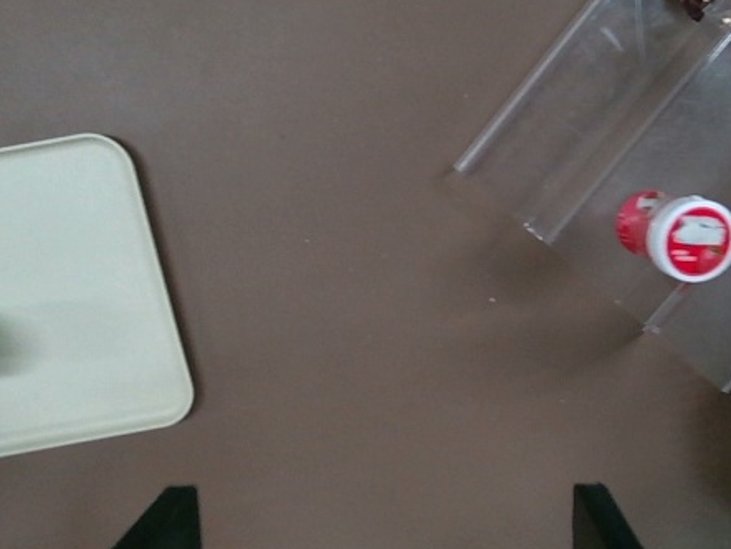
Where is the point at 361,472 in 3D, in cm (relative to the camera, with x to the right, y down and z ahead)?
(-0.3, 19.1, 62.0)

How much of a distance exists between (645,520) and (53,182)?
0.643m

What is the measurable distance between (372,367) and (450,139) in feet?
0.722

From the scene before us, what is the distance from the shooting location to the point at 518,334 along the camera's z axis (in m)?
0.586

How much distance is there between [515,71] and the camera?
21.12 inches

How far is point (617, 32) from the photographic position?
1.722 ft

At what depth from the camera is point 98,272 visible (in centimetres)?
58.5

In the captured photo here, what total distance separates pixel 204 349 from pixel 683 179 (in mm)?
462

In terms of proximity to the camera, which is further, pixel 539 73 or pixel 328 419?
pixel 328 419

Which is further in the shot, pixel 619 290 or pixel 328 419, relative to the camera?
pixel 328 419

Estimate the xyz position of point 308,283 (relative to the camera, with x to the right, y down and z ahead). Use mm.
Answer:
(-50, 8, 583)

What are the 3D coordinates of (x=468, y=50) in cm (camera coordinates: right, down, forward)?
(8.8, -19.1, 53.4)

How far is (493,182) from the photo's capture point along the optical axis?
55.7cm

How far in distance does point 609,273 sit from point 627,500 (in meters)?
0.237

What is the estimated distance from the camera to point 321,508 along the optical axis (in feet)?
2.065

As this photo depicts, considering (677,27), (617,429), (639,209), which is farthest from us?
(617,429)

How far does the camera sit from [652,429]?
1.971 feet

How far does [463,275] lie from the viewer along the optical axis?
0.576 metres

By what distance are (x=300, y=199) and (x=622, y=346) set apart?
32.9 cm

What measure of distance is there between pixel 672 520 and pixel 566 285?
27.7 centimetres

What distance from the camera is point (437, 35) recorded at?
53.3 cm

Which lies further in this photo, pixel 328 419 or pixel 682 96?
pixel 328 419

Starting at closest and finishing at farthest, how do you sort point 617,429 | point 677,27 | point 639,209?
point 639,209 → point 677,27 → point 617,429
